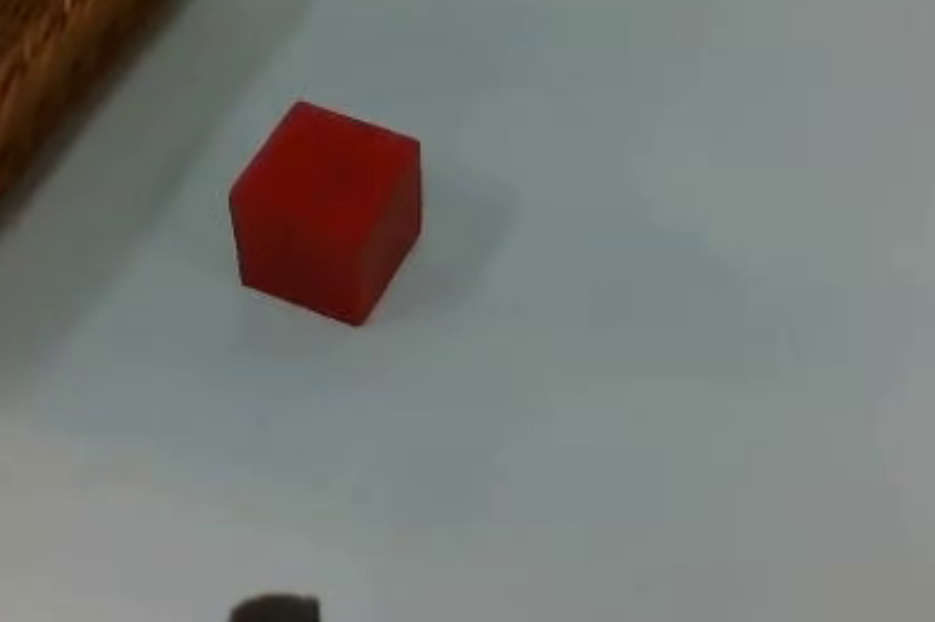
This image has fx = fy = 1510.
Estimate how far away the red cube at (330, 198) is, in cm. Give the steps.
Physical size ≈ 6.8 cm
Opposite edges: (291, 301), (360, 120)
Size in pixels = √((360 - 291)² + (301 - 120)²) = 194 px
Depth = focal length · physical size / size in pixels = 1510 · 6.8 / 194 = 52.9 cm
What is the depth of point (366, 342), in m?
0.52
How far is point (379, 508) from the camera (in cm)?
48.1
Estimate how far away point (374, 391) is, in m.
0.51
